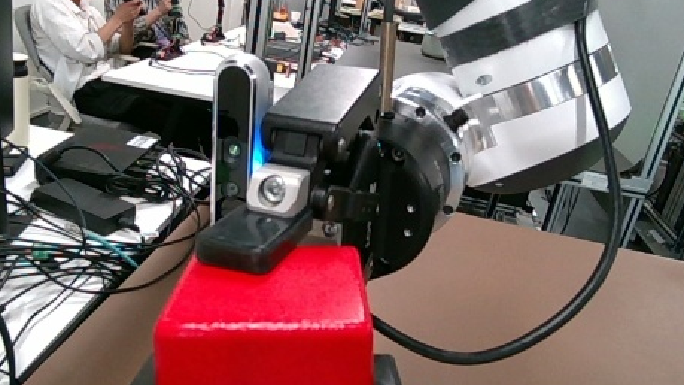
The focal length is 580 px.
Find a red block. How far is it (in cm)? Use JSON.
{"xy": [263, 357], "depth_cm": 12.2}
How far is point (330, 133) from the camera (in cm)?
22.6
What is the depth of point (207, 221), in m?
1.184
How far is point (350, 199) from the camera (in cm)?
24.3
